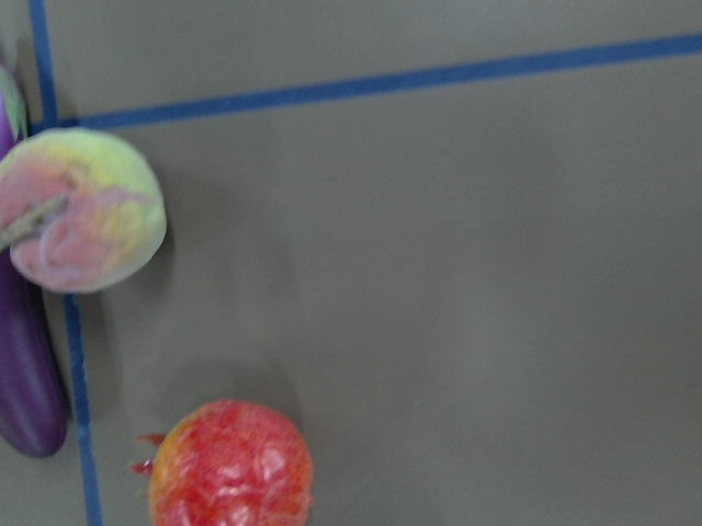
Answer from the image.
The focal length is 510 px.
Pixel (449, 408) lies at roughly 11.0 inches from the camera.
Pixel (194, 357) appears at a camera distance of 11.7 inches.
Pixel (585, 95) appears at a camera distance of 10.3 inches.
